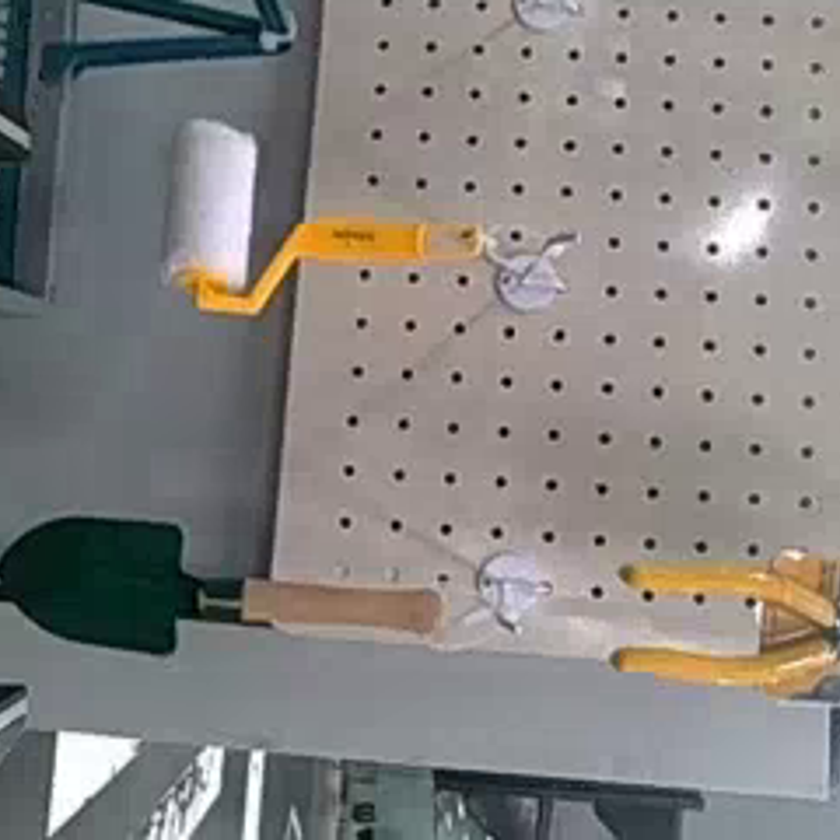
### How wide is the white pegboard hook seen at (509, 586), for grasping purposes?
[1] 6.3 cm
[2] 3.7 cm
2

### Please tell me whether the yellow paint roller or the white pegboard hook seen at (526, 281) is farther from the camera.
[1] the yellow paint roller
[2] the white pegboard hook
2

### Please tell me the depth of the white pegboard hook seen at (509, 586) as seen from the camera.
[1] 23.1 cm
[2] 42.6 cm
2

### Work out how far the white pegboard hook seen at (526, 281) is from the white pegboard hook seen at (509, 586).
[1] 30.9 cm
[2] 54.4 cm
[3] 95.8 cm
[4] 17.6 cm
4

